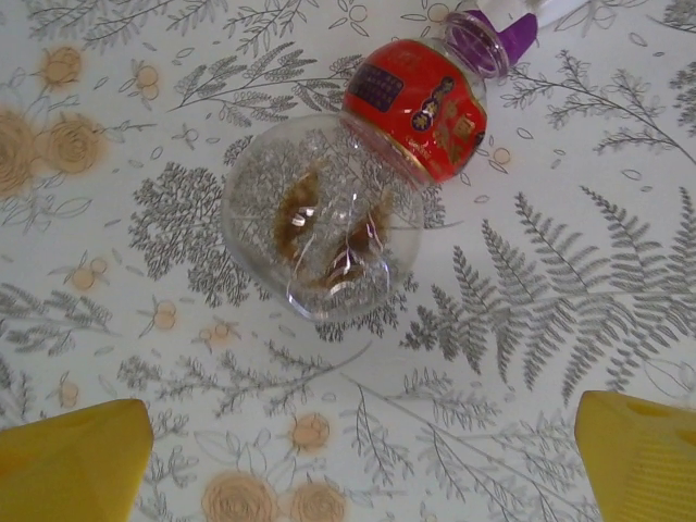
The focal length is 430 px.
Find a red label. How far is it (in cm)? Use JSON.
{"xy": [407, 89], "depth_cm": 14.5}
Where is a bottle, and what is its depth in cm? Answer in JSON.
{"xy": [322, 201], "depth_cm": 20.3}
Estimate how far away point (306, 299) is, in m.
0.207
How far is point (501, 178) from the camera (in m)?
0.196
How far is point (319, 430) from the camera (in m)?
0.211
